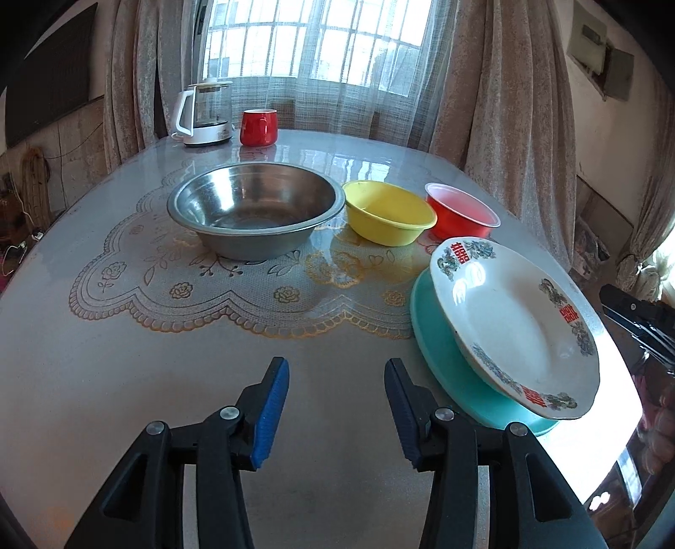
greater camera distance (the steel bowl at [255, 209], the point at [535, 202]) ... The point at [535, 202].
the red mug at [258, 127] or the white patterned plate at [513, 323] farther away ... The red mug.
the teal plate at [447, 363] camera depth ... 172 millimeters.
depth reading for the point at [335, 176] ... 428 millimeters.
